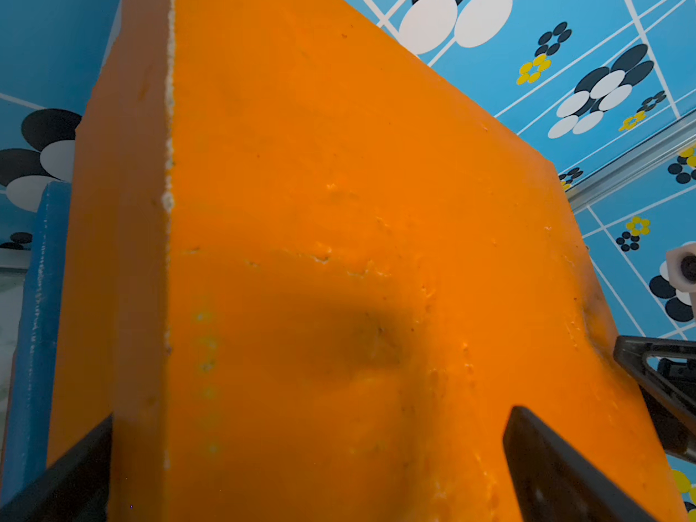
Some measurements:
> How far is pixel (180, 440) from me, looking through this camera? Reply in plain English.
Roughly 2.7 in.
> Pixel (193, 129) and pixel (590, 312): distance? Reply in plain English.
Estimated: 11.0 in.
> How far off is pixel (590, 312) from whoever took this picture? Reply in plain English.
Somewhere near 10.7 in.
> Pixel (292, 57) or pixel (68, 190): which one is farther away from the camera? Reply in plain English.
Pixel (68, 190) is deeper.
